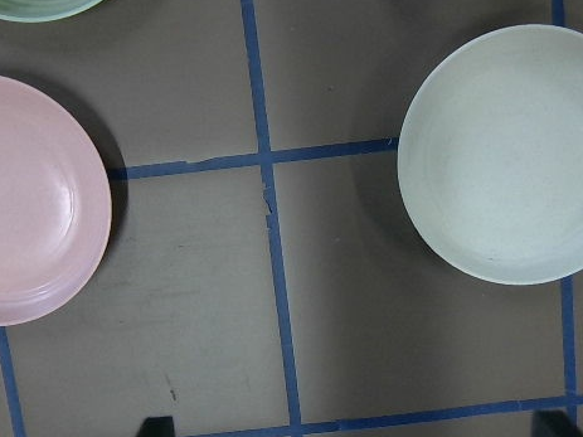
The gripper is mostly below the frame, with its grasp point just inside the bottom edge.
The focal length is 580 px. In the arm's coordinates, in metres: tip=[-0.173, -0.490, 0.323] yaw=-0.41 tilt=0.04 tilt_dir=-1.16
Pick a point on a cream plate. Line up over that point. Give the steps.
Cream plate: pixel (528, 154)
Going straight down, the gripper lands at: (310, 231)
Offset right in the image ≈ 0.178 m
Offset up in the image ≈ 0.059 m
Image right, in the arm's axes = (cos(yaw), sin(yaw)) = (cos(-0.41), sin(-0.41)) = (0.917, -0.399)
Image up, in the arm's axes = (-sin(yaw), cos(yaw)) = (0.399, 0.917)
Move = offset right × image right + offset up × image up = 0.178 × (0.917, -0.399) + 0.059 × (0.399, 0.917) = (0.187, -0.017) m
Target = tip + move = (-0.173, -0.490) + (0.187, -0.017) = (0.014, -0.507) m
Length of the move = √(0.187² + (-0.017)²) = 0.188 m
Lined up already (within 0.02 m)? 0.188 ≥ 0.02, so no
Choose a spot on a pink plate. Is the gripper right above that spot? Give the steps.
Pink plate: pixel (0, 197)
Going straight down, the gripper lands at: (310, 231)
Offset right in the image ≈ -0.252 m
Offset up in the image ≈ 0.036 m
Image right, in the arm's axes = (cos(yaw), sin(yaw)) = (cos(-0.41), sin(-0.41)) = (0.917, -0.399)
Image up, in the arm's axes = (-sin(yaw), cos(yaw)) = (0.399, 0.917)
Move = offset right × image right + offset up × image up = -0.252 × (0.917, -0.399) + 0.036 × (0.399, 0.917) = (-0.217, 0.134) m
Target = tip + move = (-0.173, -0.490) + (-0.217, 0.134) = (-0.390, -0.356) m
Length of the move = √((-0.217)² + 0.134²) = 0.255 m
Lined up (within 0.02 m)? 0.255 ≥ 0.02, so no
